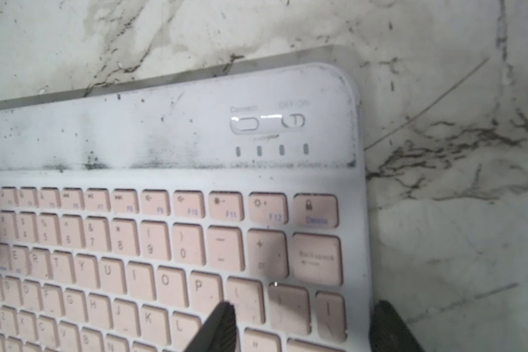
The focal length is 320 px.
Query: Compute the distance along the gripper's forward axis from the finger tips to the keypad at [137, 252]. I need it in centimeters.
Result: 3.1cm
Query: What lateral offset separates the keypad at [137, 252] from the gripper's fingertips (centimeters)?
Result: Left: 6.6cm
